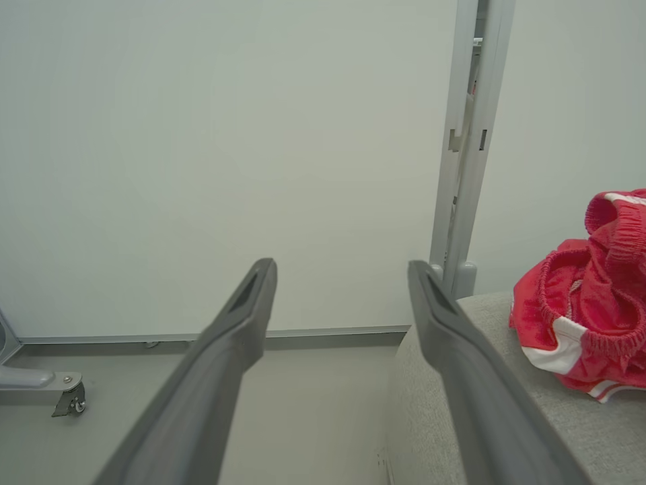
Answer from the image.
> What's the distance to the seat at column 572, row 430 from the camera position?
0.227 m
